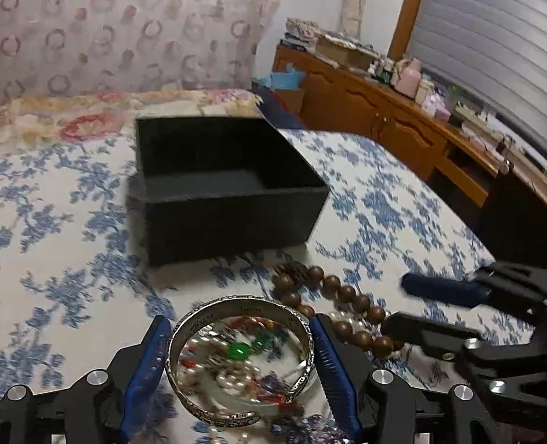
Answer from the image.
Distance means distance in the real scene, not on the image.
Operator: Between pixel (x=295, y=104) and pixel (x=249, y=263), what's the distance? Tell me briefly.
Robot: I'd say 73.2 in.
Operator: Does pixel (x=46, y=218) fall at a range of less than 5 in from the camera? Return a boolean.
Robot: False
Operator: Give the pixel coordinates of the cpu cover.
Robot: I can't find the cpu cover in this picture.
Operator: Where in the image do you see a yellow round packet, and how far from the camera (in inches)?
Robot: I can't answer that: there isn't a yellow round packet in the photo.
